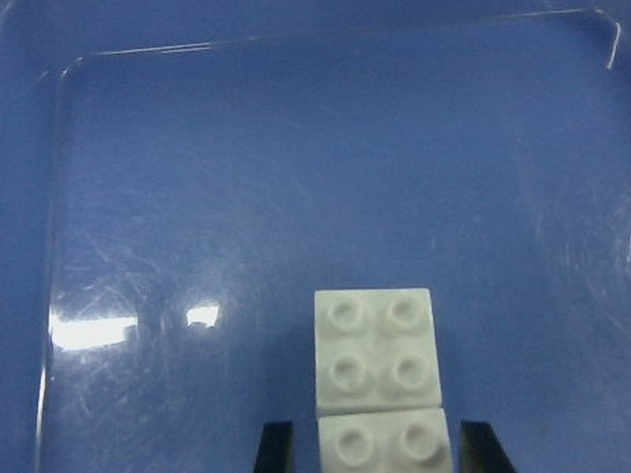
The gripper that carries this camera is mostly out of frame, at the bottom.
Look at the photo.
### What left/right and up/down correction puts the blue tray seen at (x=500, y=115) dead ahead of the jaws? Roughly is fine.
2 in right, then 4 in up

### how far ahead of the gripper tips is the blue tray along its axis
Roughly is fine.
About 3 in

